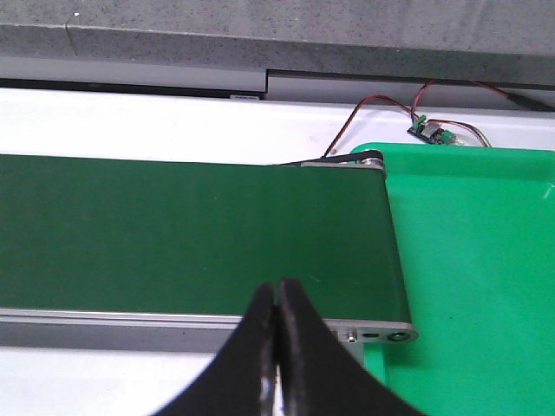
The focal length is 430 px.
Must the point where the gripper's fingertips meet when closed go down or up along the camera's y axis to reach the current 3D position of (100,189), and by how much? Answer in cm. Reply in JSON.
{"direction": "up", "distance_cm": 3.9}

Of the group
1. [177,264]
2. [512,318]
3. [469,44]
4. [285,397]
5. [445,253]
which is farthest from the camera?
[469,44]

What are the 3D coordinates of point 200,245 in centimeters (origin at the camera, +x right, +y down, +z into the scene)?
(-5.8, 3.8, 33.5)

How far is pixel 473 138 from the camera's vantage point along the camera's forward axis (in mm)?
528

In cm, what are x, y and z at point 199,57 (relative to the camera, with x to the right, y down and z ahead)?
(-8.8, -16.5, 50.4)

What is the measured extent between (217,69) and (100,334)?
351 mm

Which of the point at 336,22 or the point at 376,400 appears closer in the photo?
the point at 376,400

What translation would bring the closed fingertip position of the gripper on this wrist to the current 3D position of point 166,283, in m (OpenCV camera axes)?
(-0.082, 0.031, 0.197)

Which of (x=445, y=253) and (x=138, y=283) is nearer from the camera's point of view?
(x=138, y=283)

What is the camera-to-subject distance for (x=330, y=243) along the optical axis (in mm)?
341

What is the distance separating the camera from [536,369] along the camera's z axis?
1.137 ft

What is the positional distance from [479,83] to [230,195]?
1.231 ft

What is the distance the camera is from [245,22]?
1.664ft

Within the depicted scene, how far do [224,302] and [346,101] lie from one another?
1.181 ft

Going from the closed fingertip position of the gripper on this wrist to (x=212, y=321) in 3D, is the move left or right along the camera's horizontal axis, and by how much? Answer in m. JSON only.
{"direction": "left", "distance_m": 0.046}

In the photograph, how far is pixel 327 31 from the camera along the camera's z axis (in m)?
0.503

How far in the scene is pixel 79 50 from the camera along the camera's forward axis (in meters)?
0.501

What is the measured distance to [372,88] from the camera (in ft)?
1.819

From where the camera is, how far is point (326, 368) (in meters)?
0.072

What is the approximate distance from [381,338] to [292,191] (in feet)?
0.457

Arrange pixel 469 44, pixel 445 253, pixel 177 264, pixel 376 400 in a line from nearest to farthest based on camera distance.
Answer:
pixel 376 400
pixel 177 264
pixel 445 253
pixel 469 44

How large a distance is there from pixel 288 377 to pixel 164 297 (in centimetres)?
23.9

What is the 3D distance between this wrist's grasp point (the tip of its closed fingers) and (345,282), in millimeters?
212

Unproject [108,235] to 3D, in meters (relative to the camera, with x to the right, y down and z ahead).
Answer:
(-0.130, 0.029, 0.338)

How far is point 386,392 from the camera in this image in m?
0.065

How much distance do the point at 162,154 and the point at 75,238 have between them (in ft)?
0.584

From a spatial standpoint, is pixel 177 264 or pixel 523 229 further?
pixel 523 229
